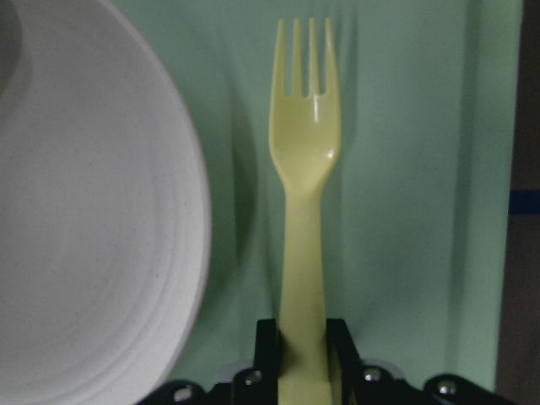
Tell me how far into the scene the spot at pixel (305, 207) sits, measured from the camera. It's about 14.8 cm away.
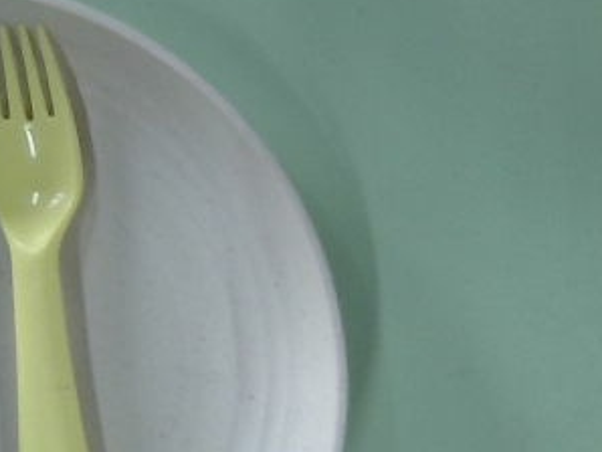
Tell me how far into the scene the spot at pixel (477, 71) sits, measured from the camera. It's about 25.6 cm away.
